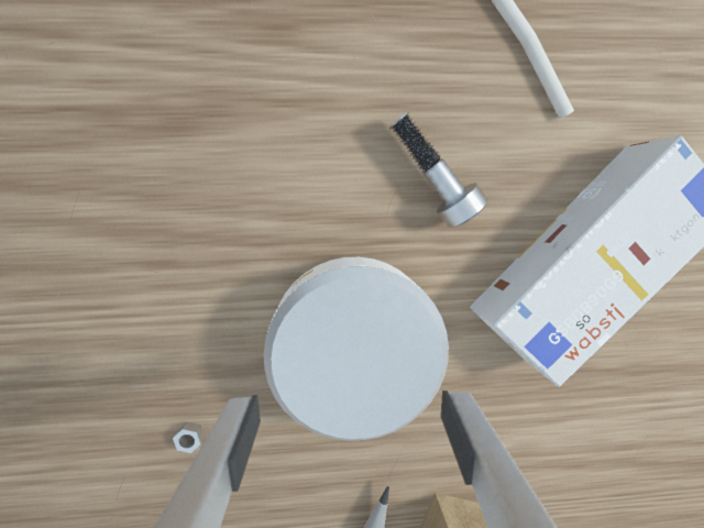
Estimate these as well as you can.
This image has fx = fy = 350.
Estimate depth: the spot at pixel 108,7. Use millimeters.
154 millimeters.

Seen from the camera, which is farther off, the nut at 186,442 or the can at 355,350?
The nut.

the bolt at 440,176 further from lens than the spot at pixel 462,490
No.

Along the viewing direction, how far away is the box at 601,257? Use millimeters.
160 millimeters.

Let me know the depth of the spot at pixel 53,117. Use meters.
0.160 meters.

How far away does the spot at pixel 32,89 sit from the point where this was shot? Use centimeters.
15.8 centimeters.

